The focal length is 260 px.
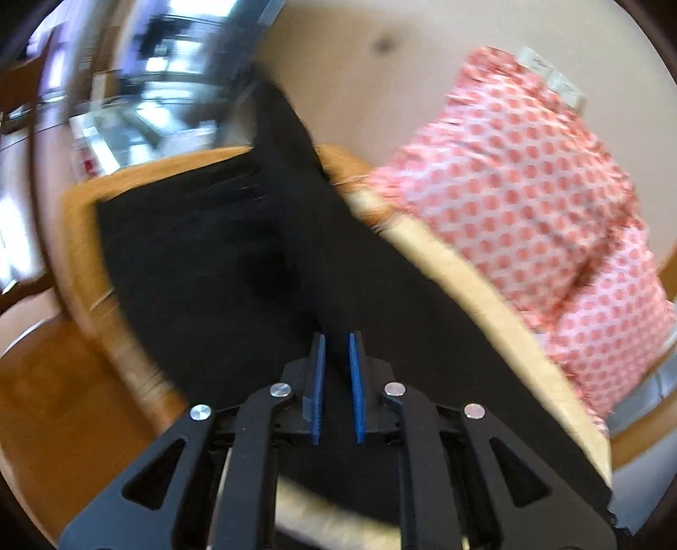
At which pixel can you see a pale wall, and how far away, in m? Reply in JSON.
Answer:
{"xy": [381, 68], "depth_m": 0.483}

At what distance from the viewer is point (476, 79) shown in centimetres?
37.6

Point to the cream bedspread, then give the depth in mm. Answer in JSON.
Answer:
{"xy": [478, 292], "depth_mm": 393}

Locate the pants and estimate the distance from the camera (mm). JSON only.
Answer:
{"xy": [237, 262], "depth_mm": 187}

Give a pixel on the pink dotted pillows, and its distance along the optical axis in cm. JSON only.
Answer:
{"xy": [529, 186], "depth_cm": 36.6}

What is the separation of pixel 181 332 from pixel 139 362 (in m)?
0.037

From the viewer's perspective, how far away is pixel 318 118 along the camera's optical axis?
61.9cm

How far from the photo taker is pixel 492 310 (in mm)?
378

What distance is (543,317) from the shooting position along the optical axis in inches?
16.13

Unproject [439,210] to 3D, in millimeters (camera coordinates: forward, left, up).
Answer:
(447, -188, 121)

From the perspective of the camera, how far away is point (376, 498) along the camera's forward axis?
0.127 m

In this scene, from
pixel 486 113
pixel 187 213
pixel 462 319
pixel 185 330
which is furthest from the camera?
pixel 486 113

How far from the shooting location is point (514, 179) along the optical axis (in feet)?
1.228

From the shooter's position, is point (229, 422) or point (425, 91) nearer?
point (229, 422)

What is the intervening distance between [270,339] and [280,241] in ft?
0.298

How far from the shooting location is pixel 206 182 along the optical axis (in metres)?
0.229

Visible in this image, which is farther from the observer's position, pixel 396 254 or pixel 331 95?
pixel 331 95

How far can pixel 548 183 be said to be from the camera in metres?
0.349

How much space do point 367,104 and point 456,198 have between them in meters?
0.343

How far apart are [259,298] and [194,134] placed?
2.052 ft

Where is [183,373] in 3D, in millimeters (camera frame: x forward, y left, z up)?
(128, 93, -58)
